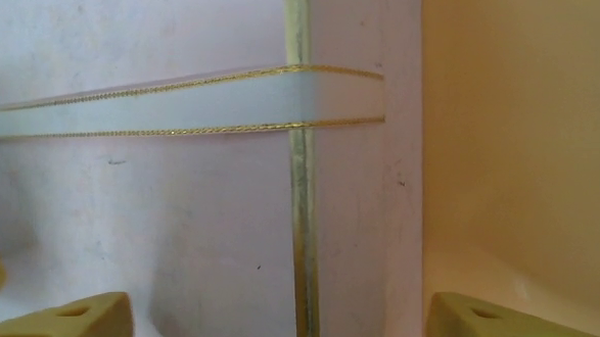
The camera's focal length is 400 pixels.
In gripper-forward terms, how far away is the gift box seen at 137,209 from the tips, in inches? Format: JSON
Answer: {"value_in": 0.4}
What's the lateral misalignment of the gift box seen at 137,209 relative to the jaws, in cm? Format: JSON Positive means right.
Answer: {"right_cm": -3.3}
